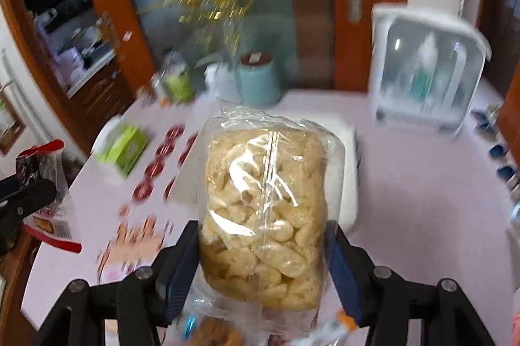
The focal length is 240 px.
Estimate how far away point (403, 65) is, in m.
0.423
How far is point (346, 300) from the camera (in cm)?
7.4
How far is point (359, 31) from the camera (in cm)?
54.1
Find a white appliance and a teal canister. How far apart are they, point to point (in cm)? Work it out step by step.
White appliance: at (430, 57), depth ≈ 39.5 cm
Teal canister: at (256, 74), depth ≈ 59.3 cm
Difference in the image plane ≈ 37.8 cm
Depth difference = 59.3 - 39.5 = 19.8 cm
Distance = √(difference in the image plane² + depth difference²) = √(37.8² + 19.8²) = 42.7 cm
